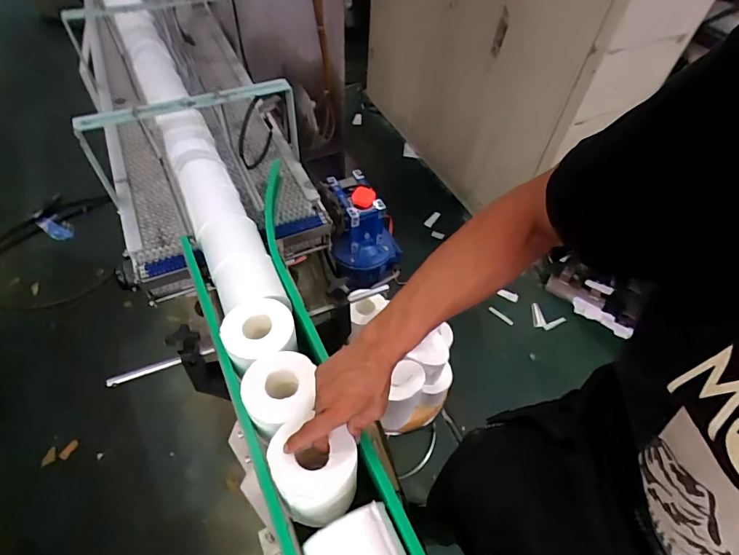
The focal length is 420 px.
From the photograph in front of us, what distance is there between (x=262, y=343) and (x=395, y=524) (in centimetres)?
29.0

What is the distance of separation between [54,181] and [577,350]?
2307 millimetres

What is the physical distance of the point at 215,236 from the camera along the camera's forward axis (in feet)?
2.476

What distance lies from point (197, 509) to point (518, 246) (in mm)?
1249

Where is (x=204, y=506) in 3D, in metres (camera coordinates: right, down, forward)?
(-0.481, 0.667, 1.239)

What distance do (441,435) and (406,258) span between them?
0.783m

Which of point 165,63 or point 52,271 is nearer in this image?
point 165,63

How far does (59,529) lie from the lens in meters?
1.194

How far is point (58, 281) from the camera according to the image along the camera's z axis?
5.284 ft

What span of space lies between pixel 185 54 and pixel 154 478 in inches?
47.48

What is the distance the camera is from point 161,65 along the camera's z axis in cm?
105.0

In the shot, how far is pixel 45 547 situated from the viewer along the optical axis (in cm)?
116.8

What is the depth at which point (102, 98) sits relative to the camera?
3.872 feet

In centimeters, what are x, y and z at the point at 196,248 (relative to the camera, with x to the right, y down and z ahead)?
(-32.4, -5.4, 79.3)

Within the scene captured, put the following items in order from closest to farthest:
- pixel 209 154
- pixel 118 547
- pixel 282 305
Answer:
pixel 282 305 → pixel 209 154 → pixel 118 547

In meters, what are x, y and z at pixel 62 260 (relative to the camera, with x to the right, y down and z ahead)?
(-1.215, -0.068, 1.683)

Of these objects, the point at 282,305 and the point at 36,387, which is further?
the point at 36,387

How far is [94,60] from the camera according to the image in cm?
111.1

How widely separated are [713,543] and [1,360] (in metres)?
1.863

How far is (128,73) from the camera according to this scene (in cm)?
115.8

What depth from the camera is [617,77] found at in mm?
1275

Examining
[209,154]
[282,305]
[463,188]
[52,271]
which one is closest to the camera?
[282,305]

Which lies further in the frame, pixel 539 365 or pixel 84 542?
pixel 539 365
